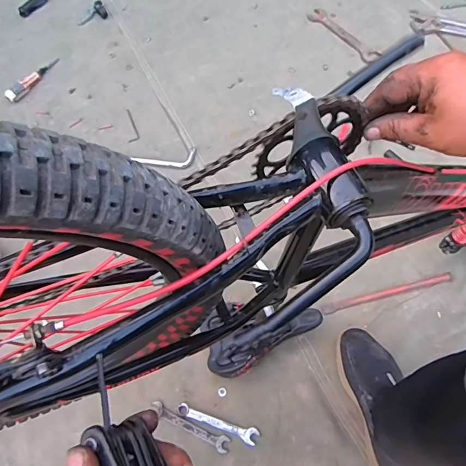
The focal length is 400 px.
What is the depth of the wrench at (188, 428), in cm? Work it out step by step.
Opposite edges: (150, 405), (228, 450)
Physical span across the line of sight ≈ 16.4 cm
Span in the image = √((228 − 150)² + (450 − 405)²) = 90 px
Depth = focal length × physical span ÷ span in the image = 400 × 16.4 ÷ 90 = 72.9 cm
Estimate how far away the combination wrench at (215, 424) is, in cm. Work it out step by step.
Opposite edges: (180, 403), (259, 437)
Physical span across the line of sight ≈ 15.7 cm
Span in the image = √((259 − 180)² + (437 − 403)²) = 86 px
Depth = focal length × physical span ÷ span in the image = 400 × 15.7 ÷ 86 = 73.0 cm
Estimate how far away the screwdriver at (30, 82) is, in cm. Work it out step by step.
Opposite edges: (7, 99), (59, 59)
Physical span across the line of sight ≈ 17.7 cm
Span in the image = √((59 − 7)² + (99 − 59)²) = 66 px
Depth = focal length × physical span ÷ span in the image = 400 × 17.7 ÷ 66 = 107.3 cm
